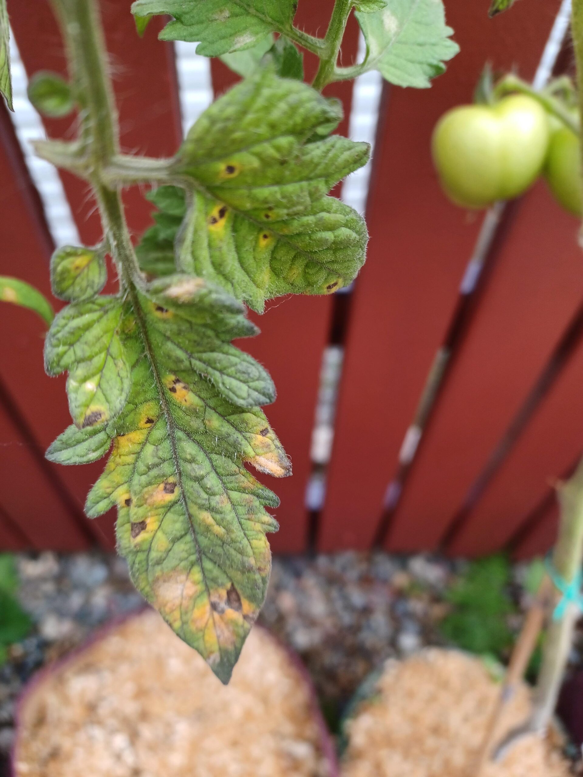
longest extent of the tomato leaf at (193, 468): 9.2 cm
the curled leaf at (77, 273) measured width: 1.3 cm
shallower of the unripe tomato at (490, 149) and the tomato leaf at (193, 468): The tomato leaf
measured depth of the curled leaf at (77, 273): 17.2 cm
the unripe tomato at (490, 149) grip opening: 4.4 cm
the unripe tomato at (490, 149)–the tomato leaf at (193, 468) distance: 16.4 cm
